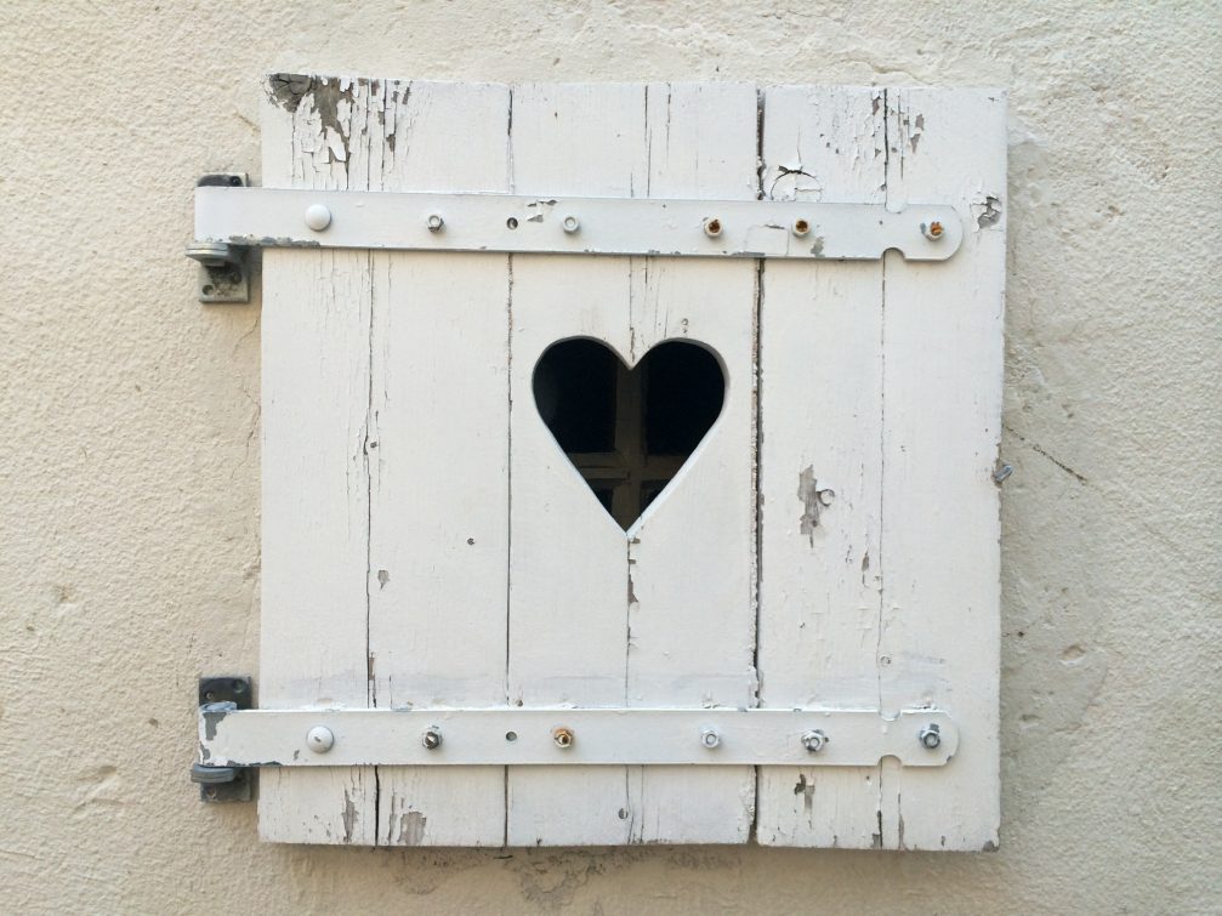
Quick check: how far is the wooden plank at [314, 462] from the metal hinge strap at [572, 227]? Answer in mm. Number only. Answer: 231
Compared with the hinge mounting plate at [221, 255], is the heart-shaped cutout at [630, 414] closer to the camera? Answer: No
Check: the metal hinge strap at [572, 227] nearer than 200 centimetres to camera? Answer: Yes
